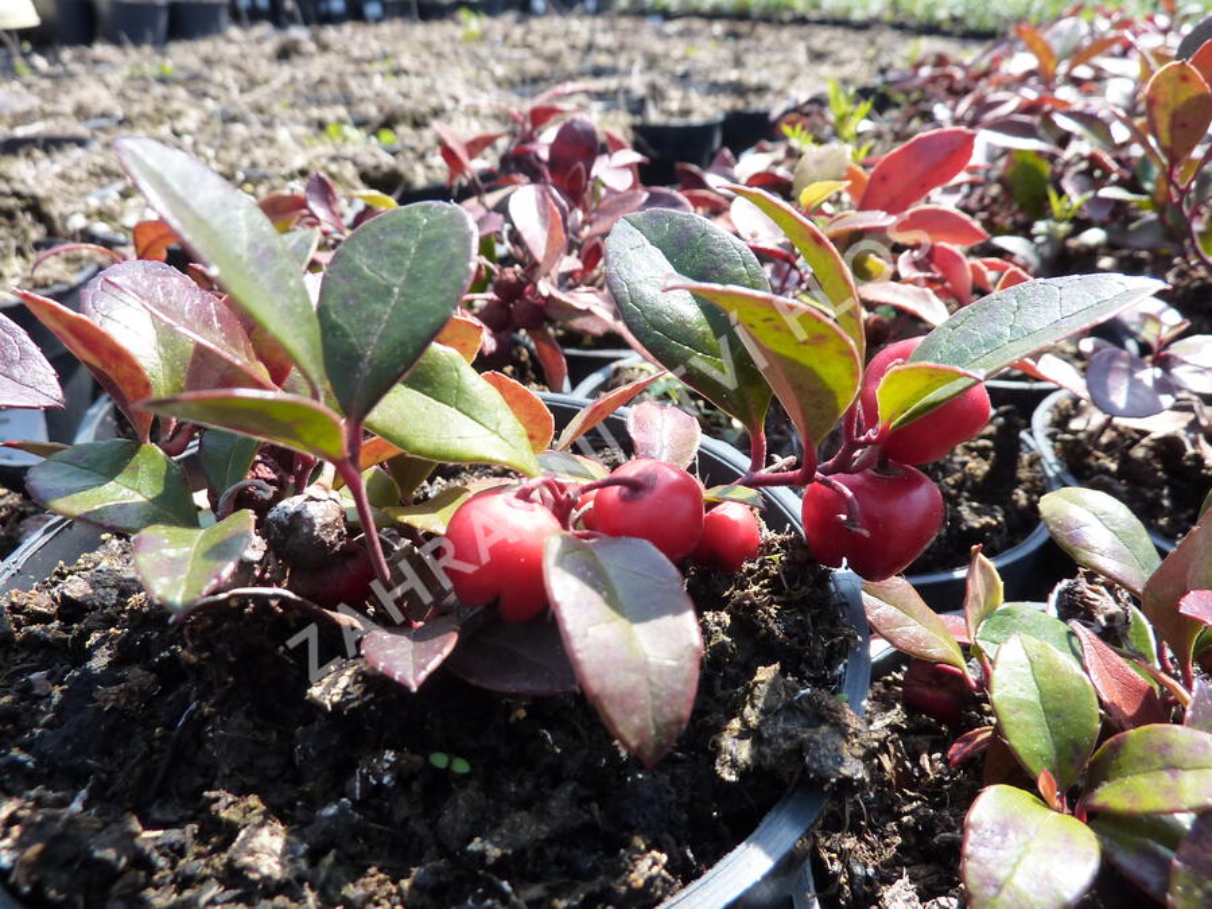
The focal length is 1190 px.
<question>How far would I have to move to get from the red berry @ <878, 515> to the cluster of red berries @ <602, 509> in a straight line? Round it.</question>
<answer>~1 inch</answer>
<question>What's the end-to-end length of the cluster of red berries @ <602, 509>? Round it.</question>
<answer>~1 inch</answer>
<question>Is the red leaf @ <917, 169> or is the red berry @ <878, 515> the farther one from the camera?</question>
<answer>The red leaf</answer>
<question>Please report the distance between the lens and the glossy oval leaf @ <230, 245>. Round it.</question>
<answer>~4 inches</answer>
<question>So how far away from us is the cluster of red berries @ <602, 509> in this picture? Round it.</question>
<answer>~4 inches</answer>
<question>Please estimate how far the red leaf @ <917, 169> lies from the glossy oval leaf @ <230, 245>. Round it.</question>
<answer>~5 inches</answer>
